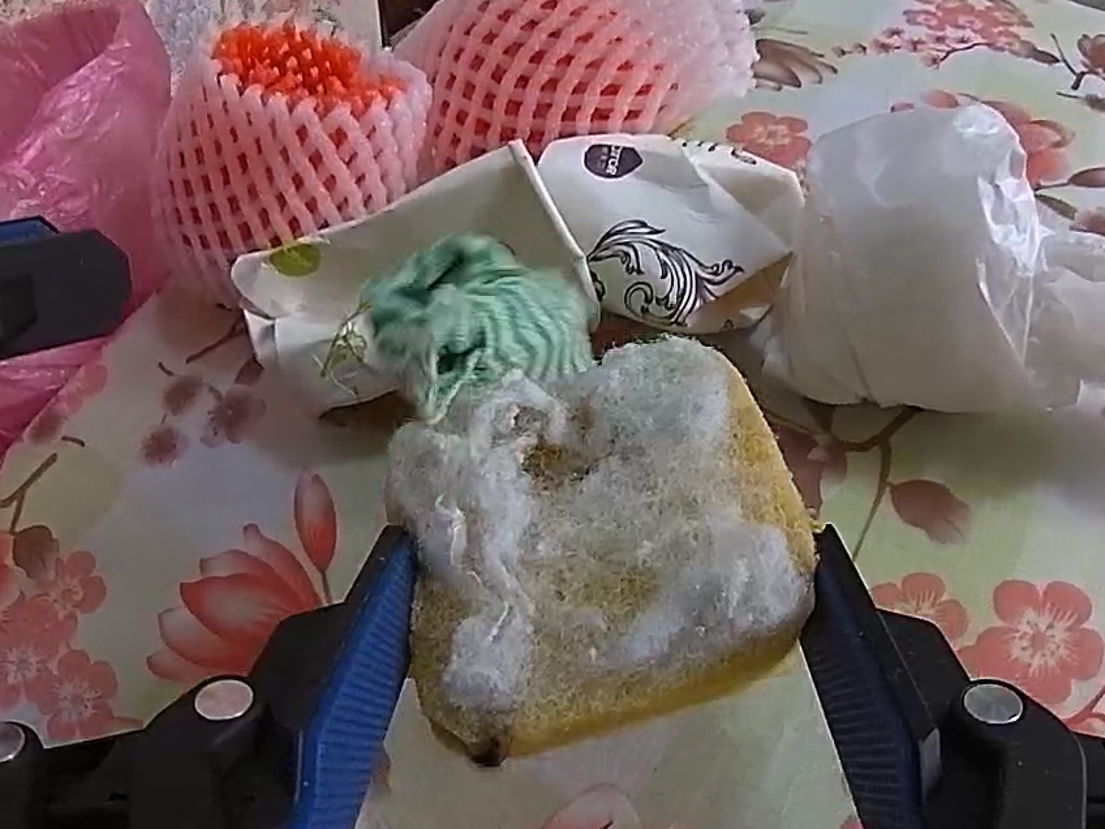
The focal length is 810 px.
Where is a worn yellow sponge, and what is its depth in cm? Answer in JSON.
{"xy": [613, 532], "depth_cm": 11.1}
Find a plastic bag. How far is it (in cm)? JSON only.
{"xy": [931, 284], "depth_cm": 16.8}
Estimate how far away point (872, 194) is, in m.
0.17
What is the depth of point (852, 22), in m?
0.36
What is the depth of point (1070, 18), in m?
0.36
